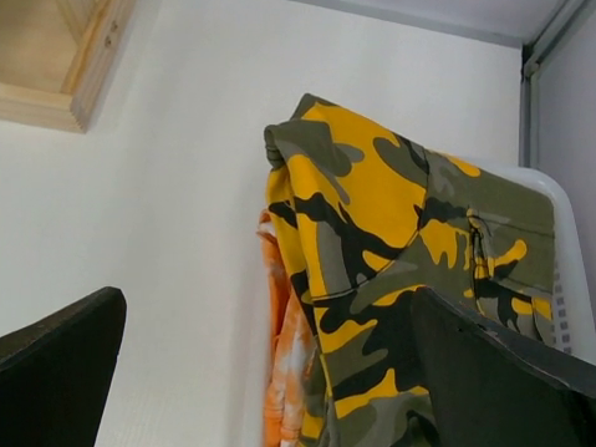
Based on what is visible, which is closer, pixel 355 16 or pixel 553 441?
pixel 553 441

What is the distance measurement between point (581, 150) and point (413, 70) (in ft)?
0.69

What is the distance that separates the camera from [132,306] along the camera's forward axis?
18.30 inches

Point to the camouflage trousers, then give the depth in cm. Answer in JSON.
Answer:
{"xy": [381, 253], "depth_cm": 29.0}

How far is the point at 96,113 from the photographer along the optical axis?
544 millimetres

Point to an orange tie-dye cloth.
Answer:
(286, 354)

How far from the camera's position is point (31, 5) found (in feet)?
1.93

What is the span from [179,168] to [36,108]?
0.522ft

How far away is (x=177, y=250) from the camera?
491 millimetres

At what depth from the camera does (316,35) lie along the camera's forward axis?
61.8 cm

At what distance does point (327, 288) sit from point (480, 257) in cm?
15.6

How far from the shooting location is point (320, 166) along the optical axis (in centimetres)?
28.3

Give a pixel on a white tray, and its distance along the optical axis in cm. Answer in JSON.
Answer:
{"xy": [574, 289], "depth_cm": 41.1}

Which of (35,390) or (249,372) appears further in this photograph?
(249,372)

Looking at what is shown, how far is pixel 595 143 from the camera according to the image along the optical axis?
1.685 feet

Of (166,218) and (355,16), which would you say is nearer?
(166,218)

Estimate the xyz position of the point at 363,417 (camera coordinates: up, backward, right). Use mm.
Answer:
(-101, -251, 34)

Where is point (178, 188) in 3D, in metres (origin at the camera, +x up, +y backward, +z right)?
(0.037, -0.518, -0.128)

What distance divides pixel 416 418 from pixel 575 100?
0.44m

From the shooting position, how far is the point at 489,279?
0.36m
